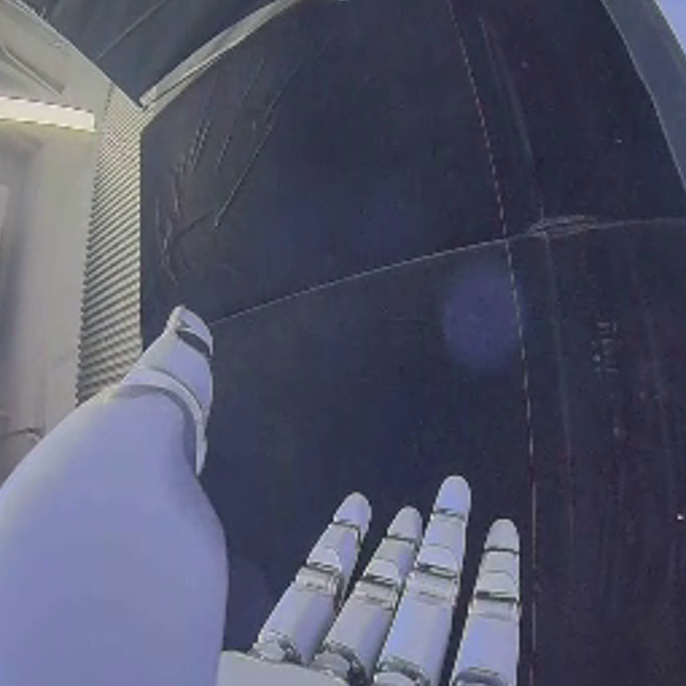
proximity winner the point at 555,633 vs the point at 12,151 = the point at 555,633
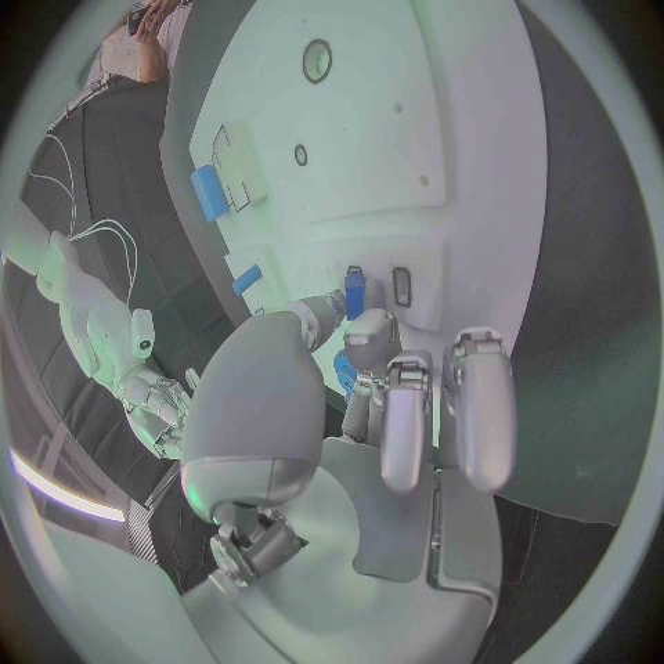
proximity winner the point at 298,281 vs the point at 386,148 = the point at 386,148
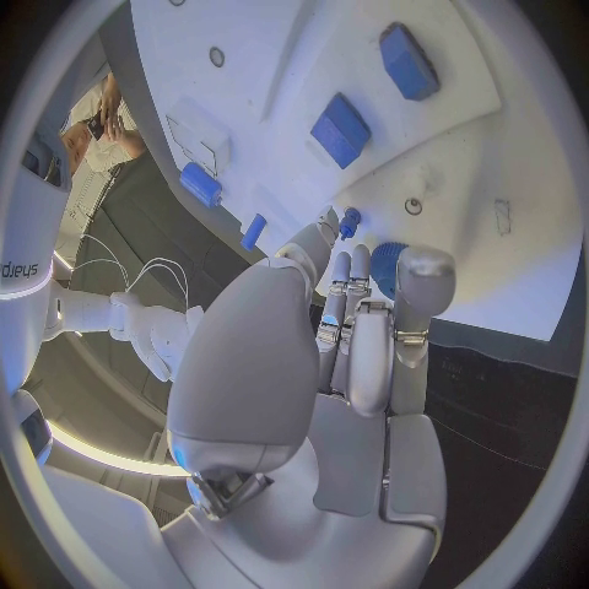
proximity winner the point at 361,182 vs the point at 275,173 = the point at 361,182
